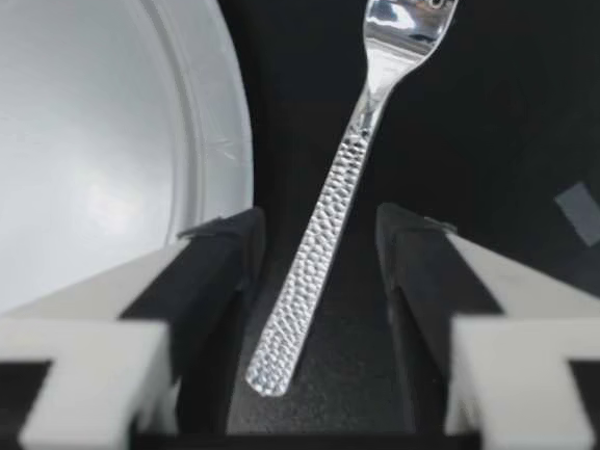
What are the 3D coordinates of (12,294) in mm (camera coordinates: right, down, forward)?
(-111, 27, 257)

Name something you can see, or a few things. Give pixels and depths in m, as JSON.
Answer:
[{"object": "handle", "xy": [334, 218], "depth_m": 0.224}]

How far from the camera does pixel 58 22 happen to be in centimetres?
23.0

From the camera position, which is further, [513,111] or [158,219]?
[158,219]

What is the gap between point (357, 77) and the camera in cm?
21.3

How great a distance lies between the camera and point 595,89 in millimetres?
196

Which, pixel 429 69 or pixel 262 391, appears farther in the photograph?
pixel 262 391

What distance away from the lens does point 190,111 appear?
8.58 inches

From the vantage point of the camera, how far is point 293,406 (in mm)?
242

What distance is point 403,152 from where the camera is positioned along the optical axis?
0.702ft

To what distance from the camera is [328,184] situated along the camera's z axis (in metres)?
0.22

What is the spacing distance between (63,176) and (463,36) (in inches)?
5.78

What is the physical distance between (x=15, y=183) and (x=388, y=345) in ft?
0.49

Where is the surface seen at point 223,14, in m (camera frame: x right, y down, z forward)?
(-0.025, -0.070, 0.219)

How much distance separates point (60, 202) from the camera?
0.24 metres

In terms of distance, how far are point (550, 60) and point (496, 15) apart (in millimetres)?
21

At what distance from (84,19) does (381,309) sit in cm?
14.2
